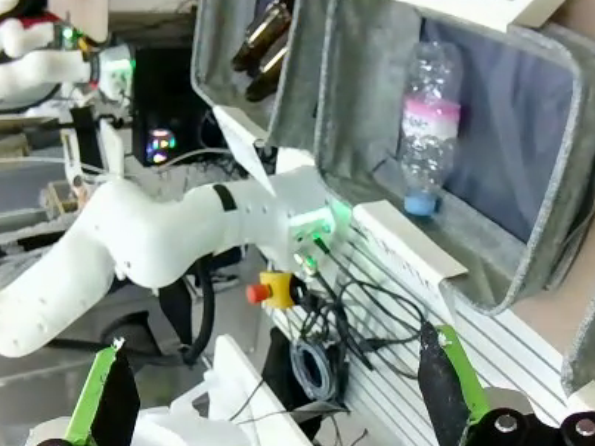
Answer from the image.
Q: What's the depth of the PLASTIC basket seen at column 350, row 81 in this frame? Roughly is fine.
A: 509 millimeters
Q: Is the point at column 588, row 260 or is the point at column 332, row 279 the farther one from the camera?
A: the point at column 332, row 279
Q: Estimate the distance from the camera to the point at column 459, row 244. Roughly is fine.
A: 488 millimeters
Q: Measure how far the point at column 148, row 262 and the PLASTIC basket seen at column 350, row 81 are from each other. Roughly is fine.
A: 365 millimeters
Q: Could you work out the distance between the point at column 210, row 415 and the point at column 328, row 297? Roughly is fine.
A: 527 millimeters
Q: Of the point at column 328, row 297 and the point at column 210, row 415, which is a longer way from the camera?
A: the point at column 210, row 415
Q: Please report the distance between the lens and the point at column 520, row 56. Roughly is fine.
A: 412 millimeters
